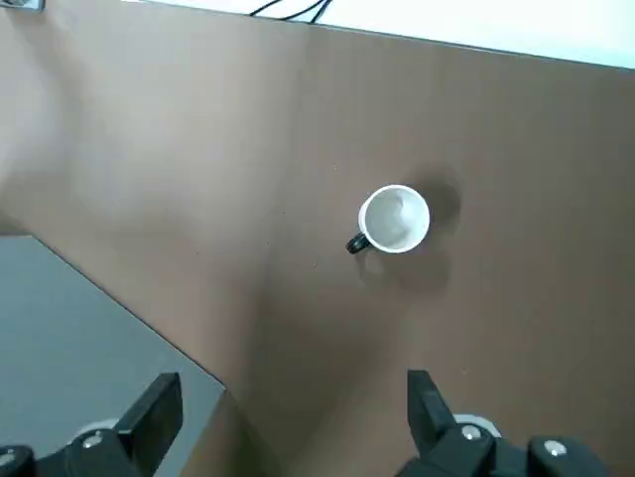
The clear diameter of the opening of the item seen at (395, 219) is 8.9 centimeters.
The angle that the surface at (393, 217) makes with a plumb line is 87°.
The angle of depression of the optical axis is 88°.
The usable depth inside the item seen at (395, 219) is 7.5 centimeters.
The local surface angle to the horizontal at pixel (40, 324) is 88°.
